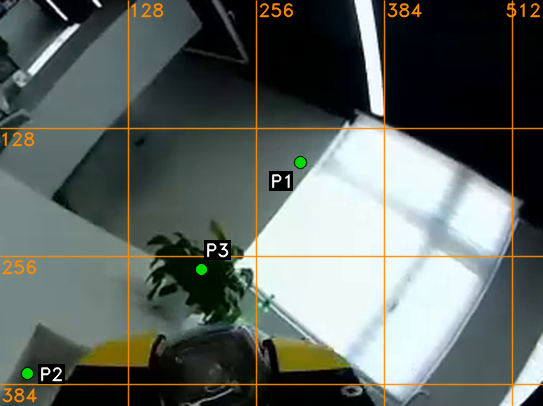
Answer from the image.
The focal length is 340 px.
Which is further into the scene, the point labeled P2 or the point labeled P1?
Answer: point labeled P1
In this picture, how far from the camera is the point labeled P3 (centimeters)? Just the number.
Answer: 105
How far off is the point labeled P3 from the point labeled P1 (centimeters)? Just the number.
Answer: 204
